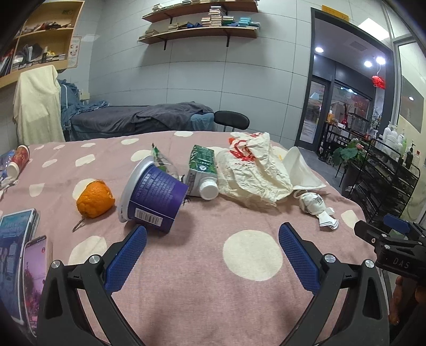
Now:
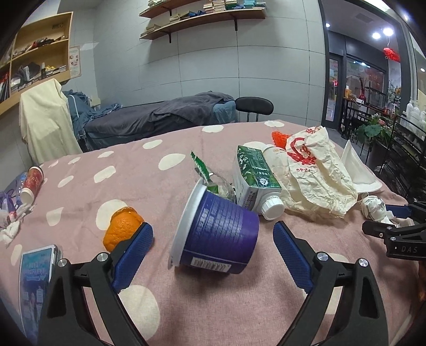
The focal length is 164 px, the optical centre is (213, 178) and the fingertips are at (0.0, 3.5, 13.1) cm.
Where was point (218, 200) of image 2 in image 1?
[159, 171]
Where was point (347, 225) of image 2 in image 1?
[280, 214]
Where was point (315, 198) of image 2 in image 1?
[248, 186]
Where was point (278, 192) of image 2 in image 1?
[213, 177]
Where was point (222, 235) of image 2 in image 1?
[157, 192]
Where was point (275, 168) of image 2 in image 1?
[220, 163]
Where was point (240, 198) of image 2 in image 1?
[184, 179]
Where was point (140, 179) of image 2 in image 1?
[113, 166]
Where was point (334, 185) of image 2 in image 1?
[270, 180]
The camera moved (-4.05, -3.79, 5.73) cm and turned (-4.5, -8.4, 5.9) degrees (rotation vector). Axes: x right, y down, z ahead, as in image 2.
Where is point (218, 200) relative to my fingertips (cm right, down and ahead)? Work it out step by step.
In image 1: (159, 171)
Lens distortion: small
Without the rotation = (159, 171) rotated by (4.5, 8.4, -5.9) degrees = (183, 163)
Parallax in y = 163 - 200 = -37 px
Pixels from centre = 163 - 178 = -15 px
Depth = (focal length * move down - pixels from centre * move ahead) / parallax = (164 * (-3.79) - (-15) * 5.73) / (-37) = (-621.56 - (-85.95)) / (-37) = -535.61 / (-37) = 14.5 cm
Right of the camera = (x - centre x) * depth / focal length = (218 - 213) * 14.5 / 164 = 0.4 cm
Down from the camera = (y - centre y) * depth / focal length = (200 - 178) * 14.5 / 164 = 1.9 cm
From the fingertips = (right, down, depth) - fingertips = (0.4, 1.9, 14.5) - (0.0, 3.5, 13.1) = (0.4, -1.6, 1.4) cm
If I closed now, would that point be between the fingertips? no
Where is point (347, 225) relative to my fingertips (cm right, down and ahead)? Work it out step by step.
In image 1: (280, 214)
Lens distortion: too large to triangulate
Depth ~ 15.8 cm
Right of the camera ~ 17.9 cm
Down from the camera ~ 6.2 cm
From the fingertips = (right, down, depth) - fingertips = (17.9, 6.2, 15.8) - (0.0, 3.5, 13.1) = (17.9, 2.7, 2.7) cm
If I closed now, would that point be between the fingertips? no
